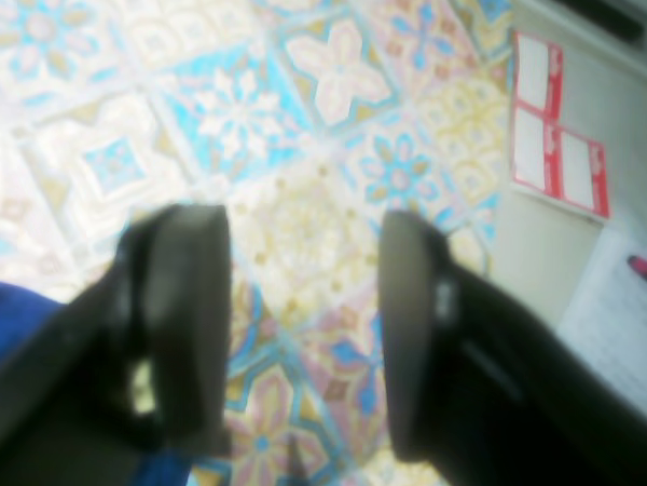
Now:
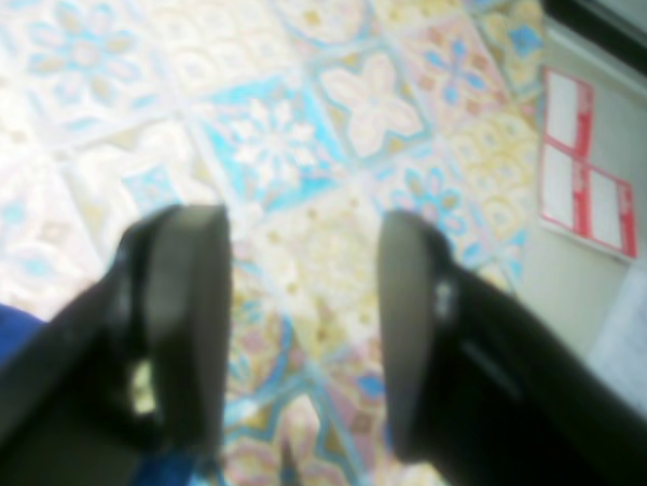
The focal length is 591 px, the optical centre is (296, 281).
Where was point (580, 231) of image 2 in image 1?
[553, 193]
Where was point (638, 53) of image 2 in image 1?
[608, 14]
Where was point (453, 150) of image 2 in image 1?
[422, 116]
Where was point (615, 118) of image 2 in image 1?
[586, 79]
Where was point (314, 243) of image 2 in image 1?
[282, 213]
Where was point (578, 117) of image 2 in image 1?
[548, 79]
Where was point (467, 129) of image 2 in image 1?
[436, 94]
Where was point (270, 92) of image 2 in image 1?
[233, 62]
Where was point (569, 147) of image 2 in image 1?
[540, 109]
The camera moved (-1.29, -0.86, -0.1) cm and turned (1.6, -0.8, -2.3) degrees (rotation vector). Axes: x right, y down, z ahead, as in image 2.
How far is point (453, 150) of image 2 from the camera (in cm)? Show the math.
In image 1: (422, 116)
Lens distortion: small
With the camera's turn undone = (422, 116) rotated by (-1.6, 0.8, 2.3) degrees = (436, 138)
Disparity in x = 436 - 453 = -17 px
Pixels from centre = 436 - 296 = 140 px
Depth = (focal length * move right - pixels from centre * move ahead) / disparity = (591 * (-1.29) - 140 * (-0.1)) / (-17) = (-762.39 - (-14)) / (-17) = -748.39 / (-17) = 44.0 cm
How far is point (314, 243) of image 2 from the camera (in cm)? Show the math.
In image 1: (282, 213)
Lens distortion: small
With the camera's turn undone = (282, 213) rotated by (-1.6, 0.8, 2.3) degrees = (293, 229)
Disparity in x = 293 - 314 = -21 px
Pixels from centre = 293 - 296 = -3 px
Depth = (focal length * move right - pixels from centre * move ahead) / disparity = (591 * (-1.29) - (-3) * (-0.1)) / (-21) = (-762.39 - 0.3) / (-21) = -762.69 / (-21) = 36.3 cm
